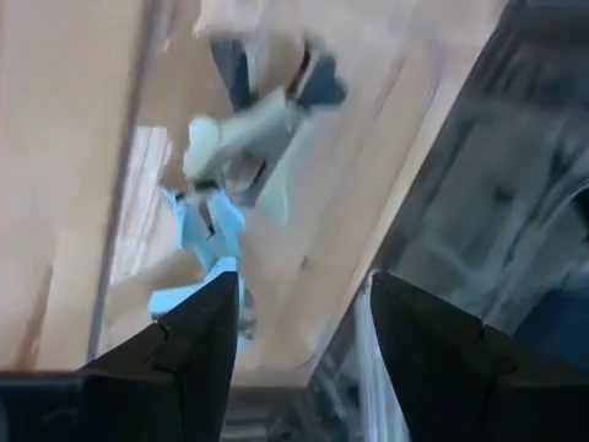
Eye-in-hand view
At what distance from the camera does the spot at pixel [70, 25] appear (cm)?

14.2 centimeters.

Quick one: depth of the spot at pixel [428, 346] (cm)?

7.5 centimeters.

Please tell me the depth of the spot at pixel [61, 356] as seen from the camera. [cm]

20.8 centimeters.

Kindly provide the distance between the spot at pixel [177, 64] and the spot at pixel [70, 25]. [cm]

4.1 centimeters.

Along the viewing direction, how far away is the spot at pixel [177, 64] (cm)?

16.3 centimeters.

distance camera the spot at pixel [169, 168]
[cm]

18.3 centimeters.

